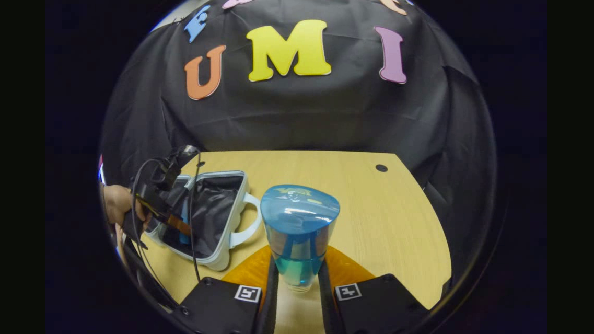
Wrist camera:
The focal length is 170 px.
Query: What is the depth value of point [344, 241]? Answer in cm. Return JSON.
Result: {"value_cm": 35.6}
Query: What depth would a depth sensor at the camera report for point [418, 125]? Answer in cm. Return JSON.
Result: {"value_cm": 69.6}
Query: I'm trying to figure out if point [205, 126] or point [372, 238] is closer to the camera. Which? Return JSON.
Result: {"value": "point [372, 238]"}
Query: Taking point [167, 219] as the closer one, how much farther is point [400, 100]? Answer in cm. Return JSON.
Result: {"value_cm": 38.1}
Query: For this image, determine the depth of point [187, 264]. Answer in cm. Return JSON.
Result: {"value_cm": 30.3}
